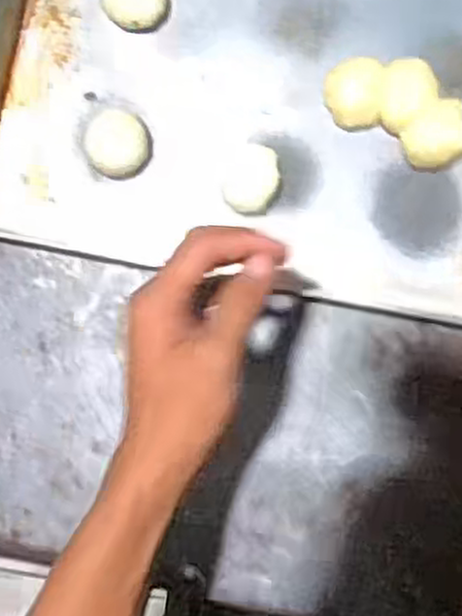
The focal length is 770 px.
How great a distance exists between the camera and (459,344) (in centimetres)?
62.6

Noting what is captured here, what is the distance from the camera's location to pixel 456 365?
24.74 inches

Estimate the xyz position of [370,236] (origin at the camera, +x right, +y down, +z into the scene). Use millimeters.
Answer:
(117, -60, 629)

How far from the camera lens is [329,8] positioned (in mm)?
627

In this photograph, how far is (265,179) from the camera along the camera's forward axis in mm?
621

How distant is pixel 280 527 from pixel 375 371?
147 millimetres

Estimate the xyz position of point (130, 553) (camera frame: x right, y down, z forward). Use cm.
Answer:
(-4.7, 11.8, 38.5)

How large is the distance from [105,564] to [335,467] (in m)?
0.294

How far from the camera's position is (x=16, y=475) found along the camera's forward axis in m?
0.647

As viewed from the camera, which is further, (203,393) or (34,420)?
(34,420)

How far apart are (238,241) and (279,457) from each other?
272 millimetres

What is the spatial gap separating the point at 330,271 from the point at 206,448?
0.269 m

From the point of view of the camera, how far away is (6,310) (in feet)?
2.109

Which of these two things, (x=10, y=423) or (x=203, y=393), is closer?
(x=203, y=393)

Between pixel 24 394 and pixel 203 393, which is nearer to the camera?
pixel 203 393

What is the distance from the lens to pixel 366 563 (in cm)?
64.1

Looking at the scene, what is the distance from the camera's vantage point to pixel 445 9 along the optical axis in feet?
2.022

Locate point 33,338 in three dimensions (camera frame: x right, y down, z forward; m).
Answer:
(-0.159, 0.023, 0.643)

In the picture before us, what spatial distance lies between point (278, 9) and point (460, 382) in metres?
0.350

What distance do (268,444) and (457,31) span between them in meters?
0.380

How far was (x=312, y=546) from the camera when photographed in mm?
637
